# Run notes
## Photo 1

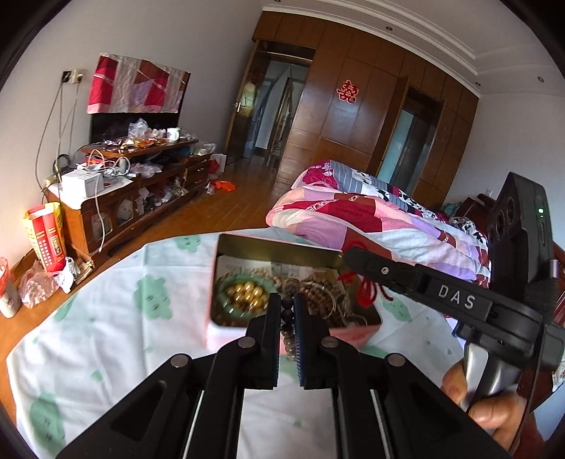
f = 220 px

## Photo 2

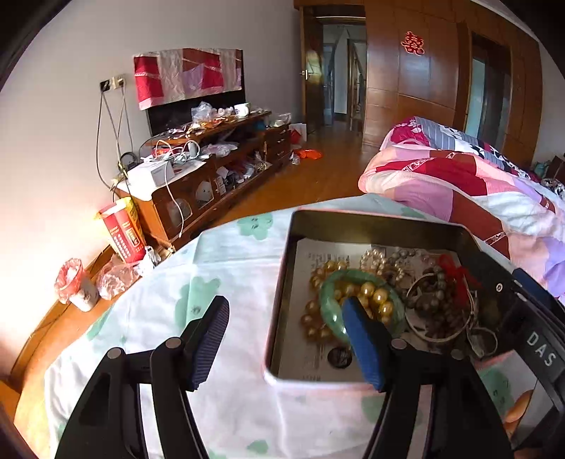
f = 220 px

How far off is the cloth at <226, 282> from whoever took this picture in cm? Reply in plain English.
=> The photo places the cloth at <226, 282> at a depth of 19.4 centimeters.
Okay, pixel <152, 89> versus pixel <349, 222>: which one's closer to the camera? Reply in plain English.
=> Out of pixel <152, 89> and pixel <349, 222>, closest to the camera is pixel <349, 222>.
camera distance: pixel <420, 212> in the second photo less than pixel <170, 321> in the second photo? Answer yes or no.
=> No
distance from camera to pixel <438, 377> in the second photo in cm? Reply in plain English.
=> Pixel <438, 377> in the second photo is at a depth of 5.4 centimeters.
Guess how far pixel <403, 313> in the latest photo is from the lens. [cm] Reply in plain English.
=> Looking through the camera, pixel <403, 313> in the latest photo is about 13.9 centimeters away.
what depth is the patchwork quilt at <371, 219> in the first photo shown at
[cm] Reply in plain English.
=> The photo places the patchwork quilt at <371, 219> in the first photo shown at a depth of 80.1 centimeters.
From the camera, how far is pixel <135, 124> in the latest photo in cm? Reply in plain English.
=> The camera is separated from pixel <135, 124> in the latest photo by 91.7 centimeters.
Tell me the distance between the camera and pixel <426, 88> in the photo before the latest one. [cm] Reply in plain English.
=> Measured from the camera, pixel <426, 88> in the photo before the latest one is 204.4 centimeters away.
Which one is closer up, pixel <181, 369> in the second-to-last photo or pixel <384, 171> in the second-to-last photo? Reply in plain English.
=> From the camera's viewpoint, the closer of pixel <181, 369> in the second-to-last photo and pixel <384, 171> in the second-to-last photo is pixel <181, 369> in the second-to-last photo.
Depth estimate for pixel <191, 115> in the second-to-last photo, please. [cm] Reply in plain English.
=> The photo places pixel <191, 115> in the second-to-last photo at a depth of 179.6 centimeters.
